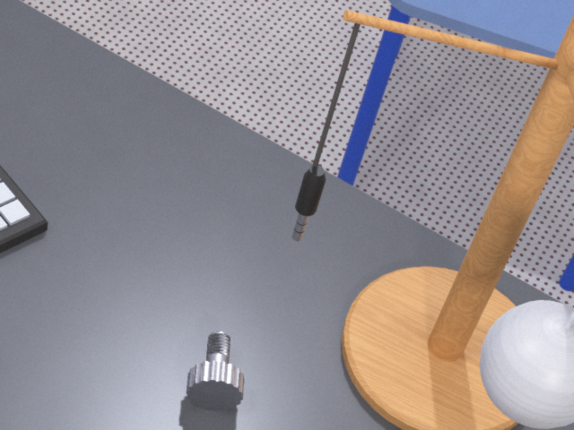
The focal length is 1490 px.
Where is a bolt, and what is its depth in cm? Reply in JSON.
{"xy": [215, 377], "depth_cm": 98.8}
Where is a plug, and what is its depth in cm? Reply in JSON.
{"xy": [308, 198], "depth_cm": 88.4}
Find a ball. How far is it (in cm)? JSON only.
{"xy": [531, 365], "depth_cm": 74.8}
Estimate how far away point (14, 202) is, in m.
1.076
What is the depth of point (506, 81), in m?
2.603
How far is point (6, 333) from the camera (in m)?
1.025
